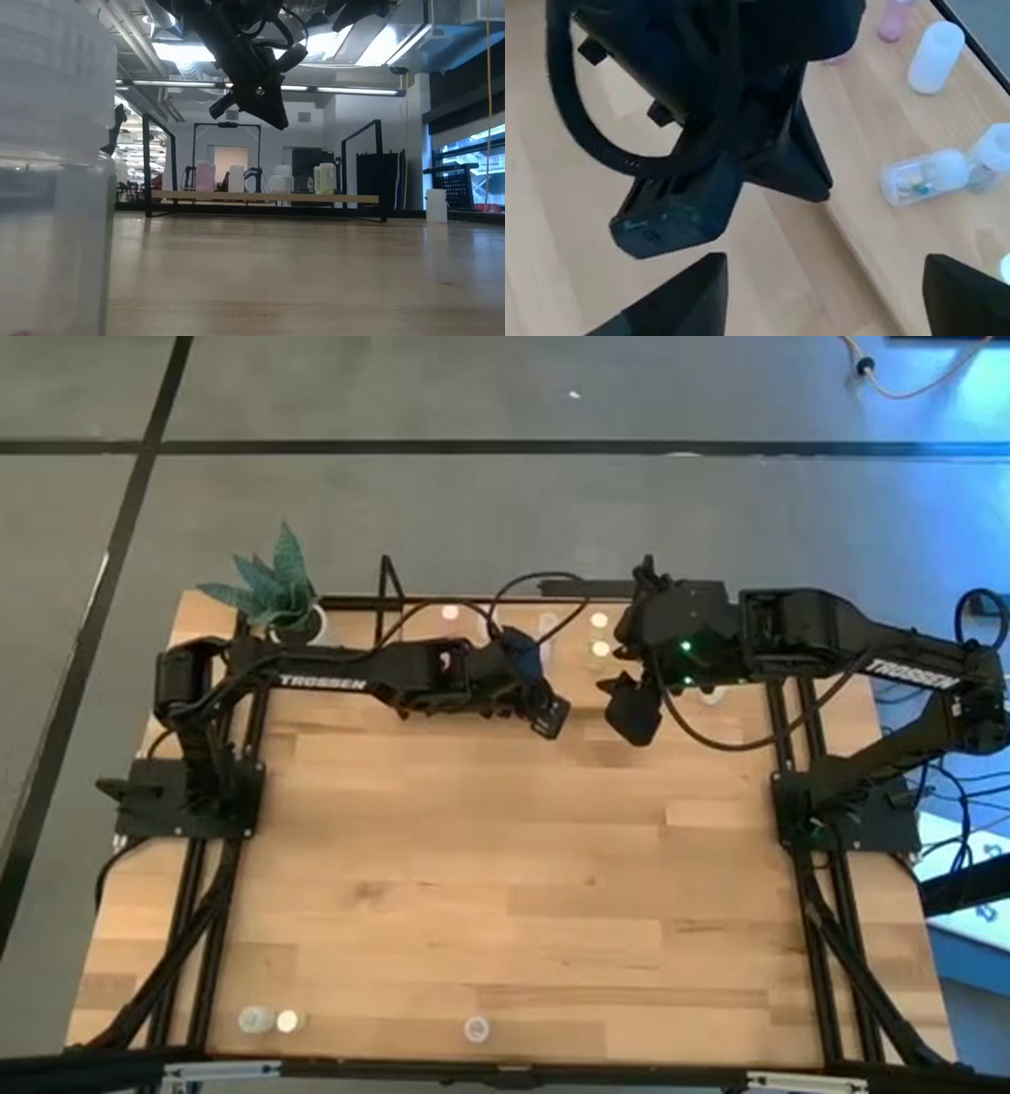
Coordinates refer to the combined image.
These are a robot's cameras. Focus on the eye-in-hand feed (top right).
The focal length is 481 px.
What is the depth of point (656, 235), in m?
0.180
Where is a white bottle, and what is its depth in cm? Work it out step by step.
Position in the image: (935, 55)
Endpoints: (917, 92), (952, 22)
Apparent span = sqrt((952 - 917)**2 + (92 - 22)**2) = 78 px
Real span ~ 6.6 cm
Distance = focal length * real span / apparent span = 481 * 6.6 / 78 = 40.7 cm
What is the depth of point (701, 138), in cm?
18.2
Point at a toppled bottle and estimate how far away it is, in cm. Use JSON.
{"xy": [935, 175], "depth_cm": 37.8}
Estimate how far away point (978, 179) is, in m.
0.382
